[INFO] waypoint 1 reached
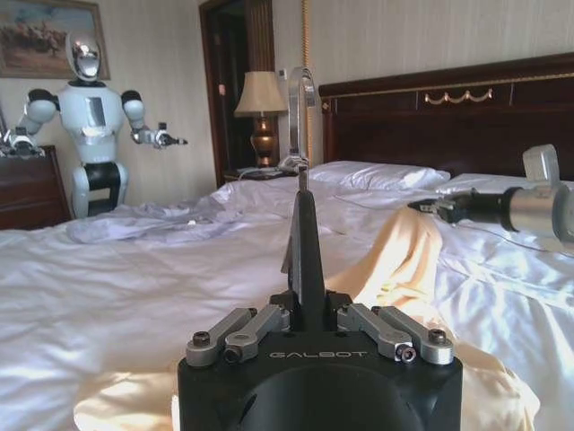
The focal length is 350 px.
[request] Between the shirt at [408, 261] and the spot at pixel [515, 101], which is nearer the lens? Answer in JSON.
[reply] {"answer": "shirt at [408, 261]"}
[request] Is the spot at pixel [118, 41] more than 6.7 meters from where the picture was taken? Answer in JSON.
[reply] {"answer": false}
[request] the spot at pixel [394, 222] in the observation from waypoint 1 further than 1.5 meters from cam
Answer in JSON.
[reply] {"answer": false}
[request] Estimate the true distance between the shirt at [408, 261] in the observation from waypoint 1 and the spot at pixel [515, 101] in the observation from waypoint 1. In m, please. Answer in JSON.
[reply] {"answer_m": 1.43}
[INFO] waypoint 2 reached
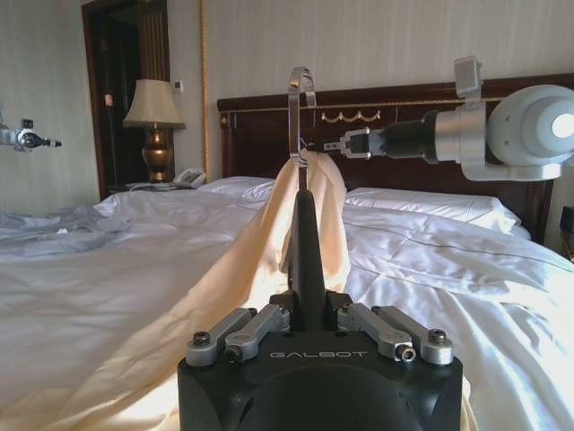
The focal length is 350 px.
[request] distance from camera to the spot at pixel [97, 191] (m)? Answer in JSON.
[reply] {"answer_m": 3.55}
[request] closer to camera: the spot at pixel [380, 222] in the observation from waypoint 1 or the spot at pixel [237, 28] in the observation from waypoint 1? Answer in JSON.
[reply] {"answer": "spot at pixel [380, 222] in the observation from waypoint 1"}
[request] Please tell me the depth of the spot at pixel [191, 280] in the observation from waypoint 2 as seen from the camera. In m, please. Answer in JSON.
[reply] {"answer_m": 0.78}
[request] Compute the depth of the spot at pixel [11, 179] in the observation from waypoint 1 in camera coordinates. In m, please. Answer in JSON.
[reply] {"answer_m": 2.49}
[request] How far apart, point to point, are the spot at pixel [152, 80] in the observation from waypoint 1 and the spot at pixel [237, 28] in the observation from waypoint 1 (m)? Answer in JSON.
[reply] {"answer_m": 1.01}
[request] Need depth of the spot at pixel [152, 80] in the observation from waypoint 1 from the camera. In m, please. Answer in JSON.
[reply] {"answer_m": 3.42}
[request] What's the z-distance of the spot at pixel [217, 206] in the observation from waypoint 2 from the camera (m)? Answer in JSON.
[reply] {"answer_m": 1.46}
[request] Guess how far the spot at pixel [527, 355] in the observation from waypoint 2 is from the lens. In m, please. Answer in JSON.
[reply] {"answer_m": 0.52}
